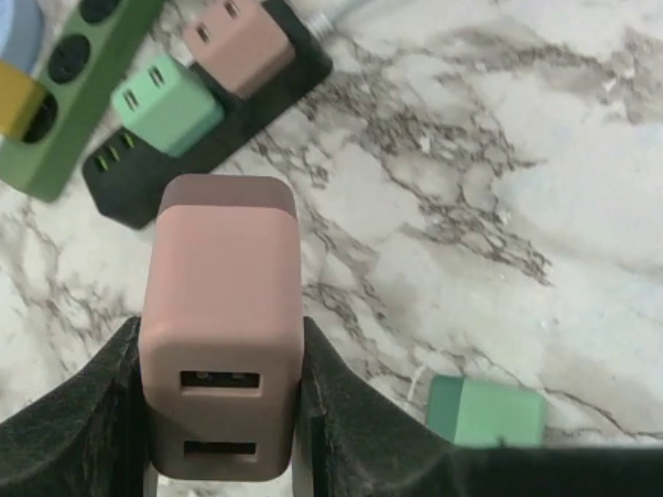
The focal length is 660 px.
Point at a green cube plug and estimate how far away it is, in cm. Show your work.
Position in the image: (484, 414)
Opposite edges: (427, 407), (543, 423)
Span in pixels = √((543 − 427)² + (423 − 407)²) = 117 px
Real span ≈ 4.6 cm
Depth = focal length × real span ÷ span in pixels = 660 × 4.6 ÷ 117 = 25.9 cm
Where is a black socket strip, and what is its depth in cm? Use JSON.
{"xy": [130, 170], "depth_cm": 38.6}
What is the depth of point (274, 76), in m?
0.353
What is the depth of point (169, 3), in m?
0.447
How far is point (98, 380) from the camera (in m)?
0.102
